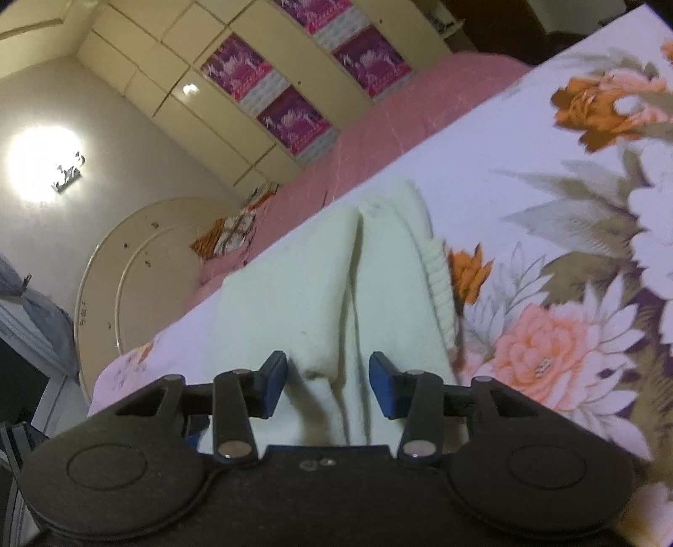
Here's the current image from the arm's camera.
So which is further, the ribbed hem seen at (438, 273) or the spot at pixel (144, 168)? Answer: spot at pixel (144, 168)
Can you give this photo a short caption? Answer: Pale folded cloth on a bed
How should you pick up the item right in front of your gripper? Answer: Pinch the fabric gently and lift slowly
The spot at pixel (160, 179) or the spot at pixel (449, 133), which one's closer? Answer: spot at pixel (449, 133)
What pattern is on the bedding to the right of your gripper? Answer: It has large flowers in pink, orange and white with leaves.
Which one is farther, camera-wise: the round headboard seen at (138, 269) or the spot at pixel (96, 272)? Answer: round headboard seen at (138, 269)
